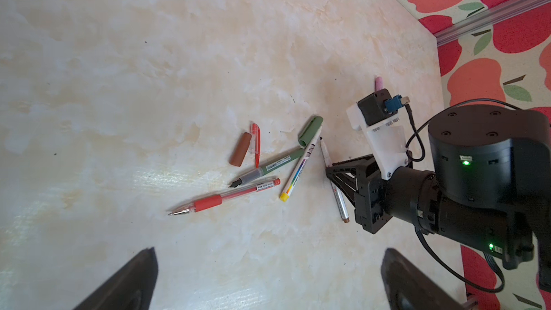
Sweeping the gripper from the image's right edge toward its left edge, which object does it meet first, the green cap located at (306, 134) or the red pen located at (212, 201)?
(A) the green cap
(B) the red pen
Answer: A
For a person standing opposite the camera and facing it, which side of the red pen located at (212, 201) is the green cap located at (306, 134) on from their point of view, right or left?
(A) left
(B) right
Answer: A
